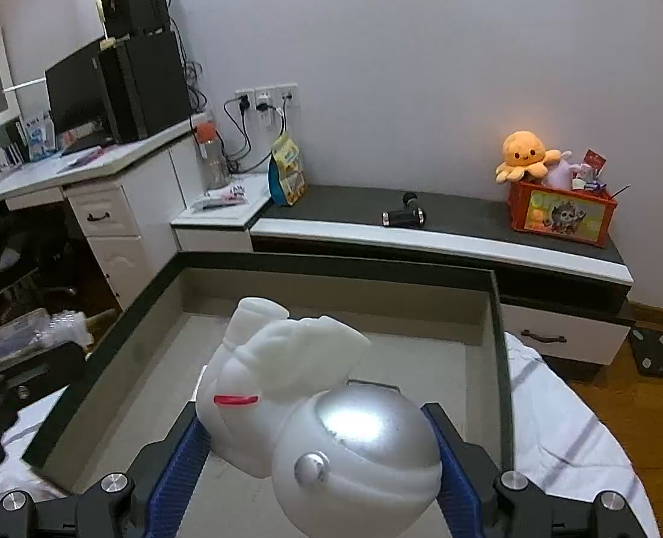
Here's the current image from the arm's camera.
[request] Which is closer: pixel (547, 503), pixel (221, 480)?
[reply] pixel (547, 503)
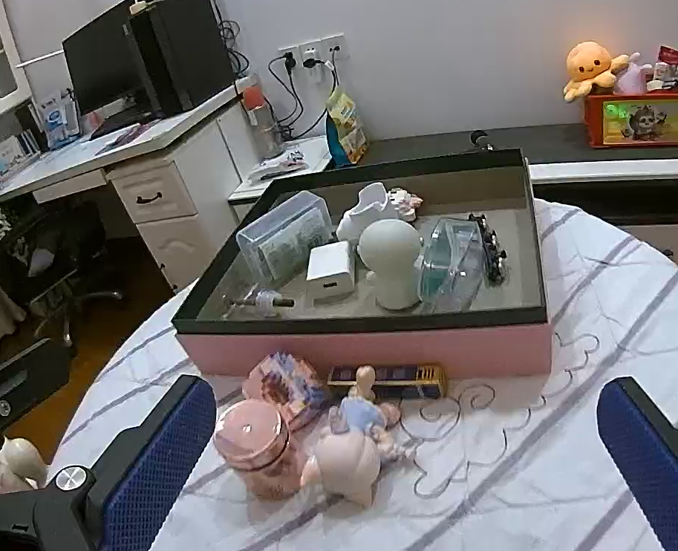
[request] Which is closer: pixel (208, 468), pixel (154, 345)?
[reply] pixel (208, 468)
